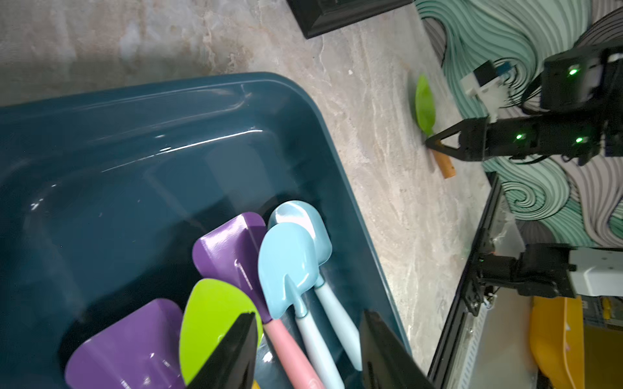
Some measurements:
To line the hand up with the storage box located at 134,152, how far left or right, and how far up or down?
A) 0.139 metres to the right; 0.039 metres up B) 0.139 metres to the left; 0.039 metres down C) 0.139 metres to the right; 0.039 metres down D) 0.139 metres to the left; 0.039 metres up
D
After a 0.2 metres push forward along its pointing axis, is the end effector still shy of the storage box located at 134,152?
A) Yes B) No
B
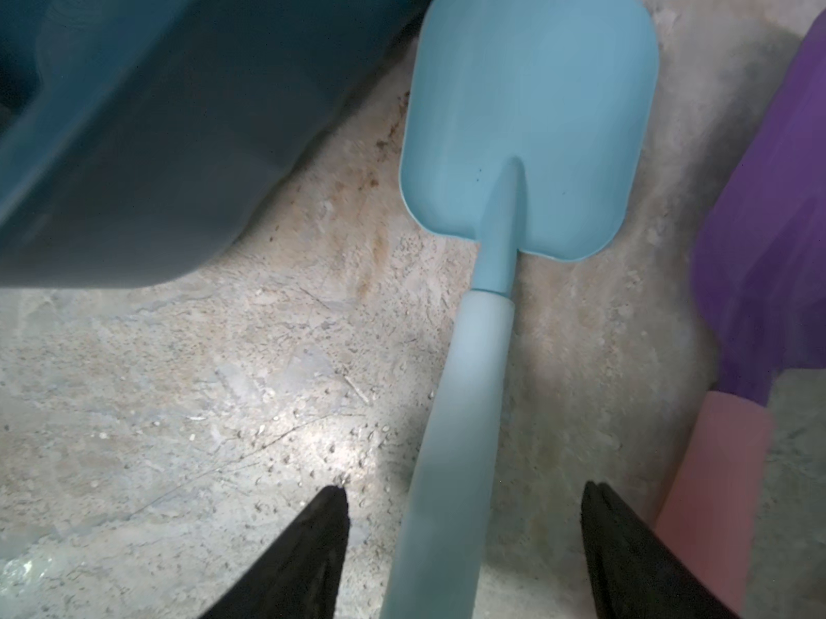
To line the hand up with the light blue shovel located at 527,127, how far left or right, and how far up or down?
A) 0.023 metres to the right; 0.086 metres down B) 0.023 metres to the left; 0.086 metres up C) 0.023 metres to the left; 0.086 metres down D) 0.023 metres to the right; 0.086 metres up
D
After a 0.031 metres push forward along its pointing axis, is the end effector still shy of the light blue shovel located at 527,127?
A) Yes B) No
A
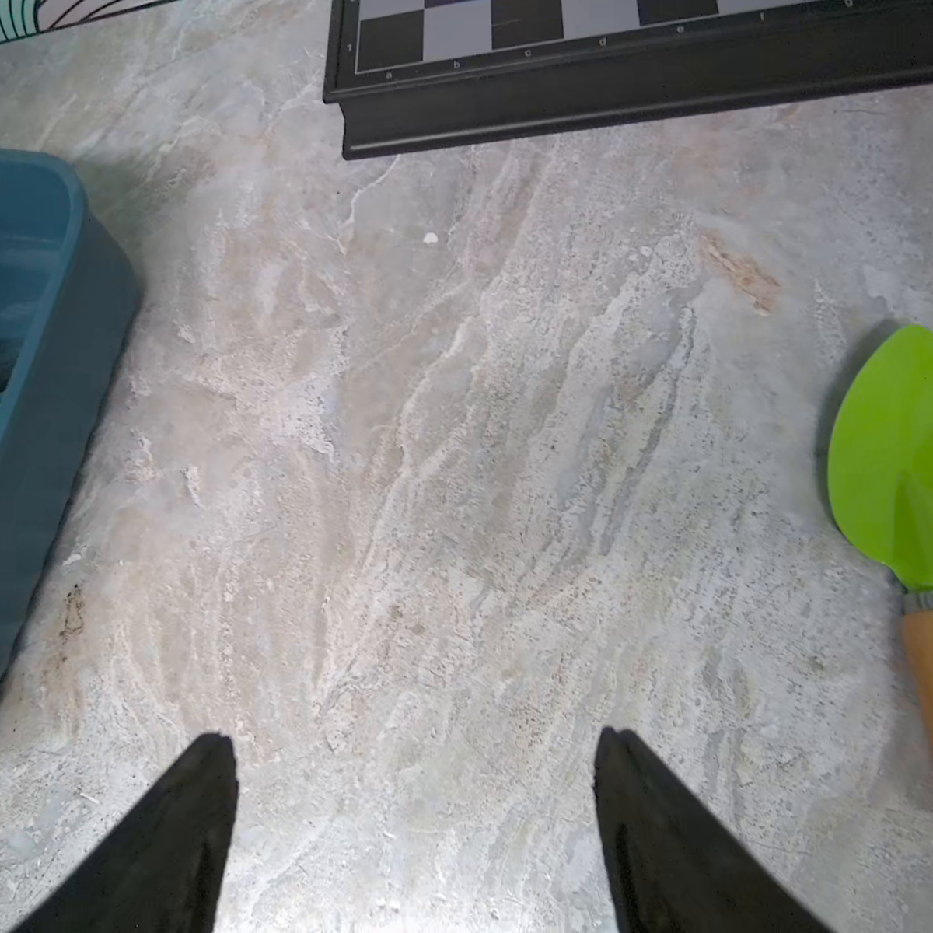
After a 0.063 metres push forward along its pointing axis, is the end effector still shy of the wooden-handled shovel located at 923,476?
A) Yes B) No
A
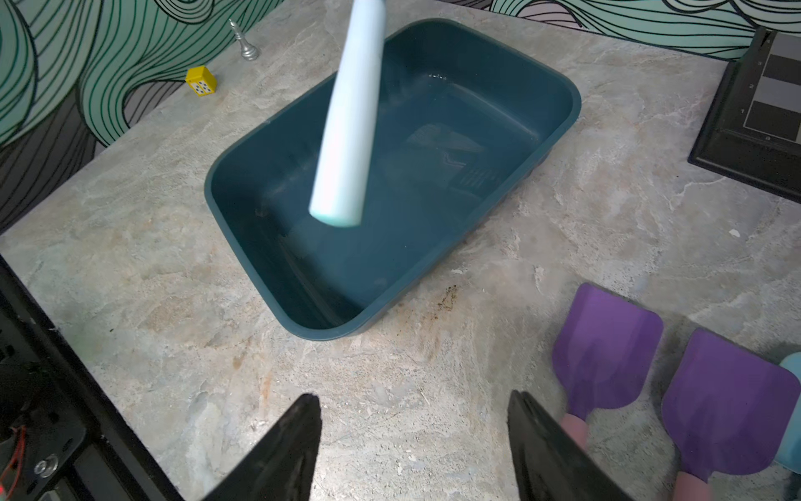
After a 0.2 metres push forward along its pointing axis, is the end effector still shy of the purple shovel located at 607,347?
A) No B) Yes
A
